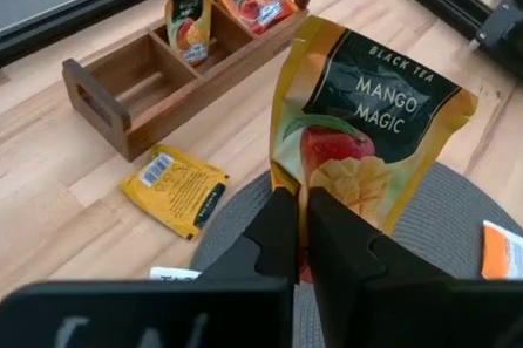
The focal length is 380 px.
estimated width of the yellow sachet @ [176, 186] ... 64 mm.
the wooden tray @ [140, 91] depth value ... 353 mm.
